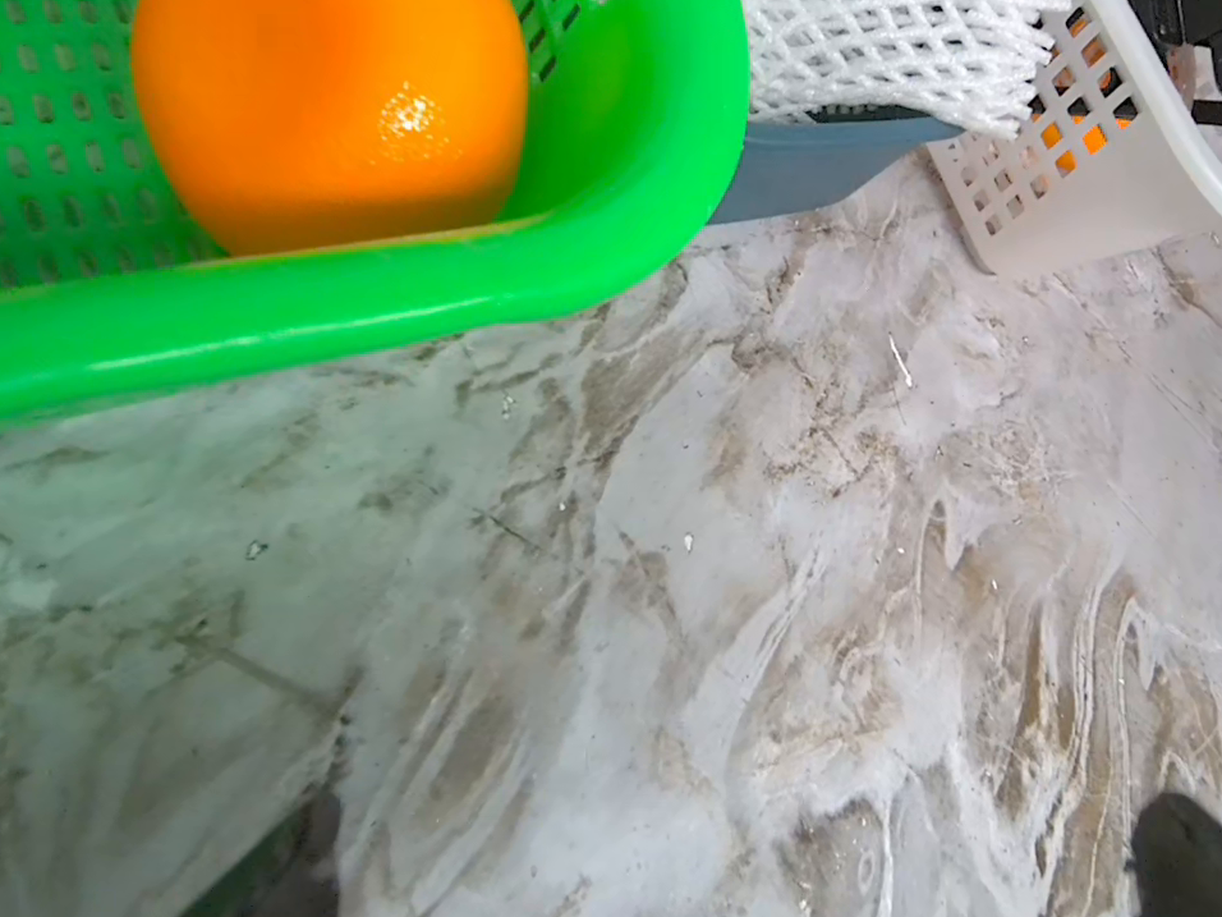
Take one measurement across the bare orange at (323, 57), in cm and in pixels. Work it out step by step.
True span ≈ 7.0 cm
Opposite edges: (135, 82), (520, 31)
Span in pixels = √((520 − 135)² + (82 − 31)²) = 388 px
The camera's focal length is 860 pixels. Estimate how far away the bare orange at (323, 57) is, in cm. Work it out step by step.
Distance = focal length × true span / span in pixels = 860 × 7.0 / 388 = 15.5 cm
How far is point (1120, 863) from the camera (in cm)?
26.5
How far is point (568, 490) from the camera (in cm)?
21.5
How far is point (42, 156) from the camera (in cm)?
17.9
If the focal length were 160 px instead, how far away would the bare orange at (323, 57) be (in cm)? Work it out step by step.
Distance = focal length × true span / span in pixels = 160 × 7.0 / 388 = 2.9 cm
